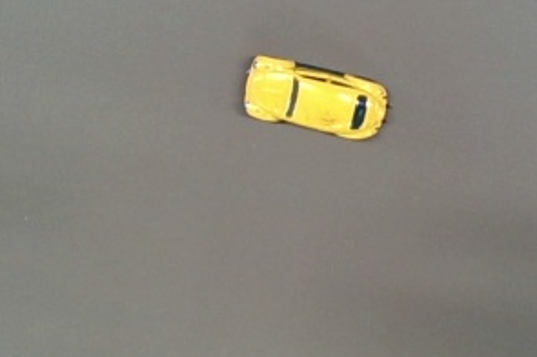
Distance of the yellow beetle car at (315,95) from the lens (centimetres)? Reply in plain English. -> About 50.7 centimetres.
I'm wondering whether the yellow beetle car at (315,95) is less wide than 3 centimetres. (Y/N) -> N
What is the longest measurement of the yellow beetle car at (315,95) (centimetres)? Reply in plain English. -> I'd guess 10.8 centimetres.
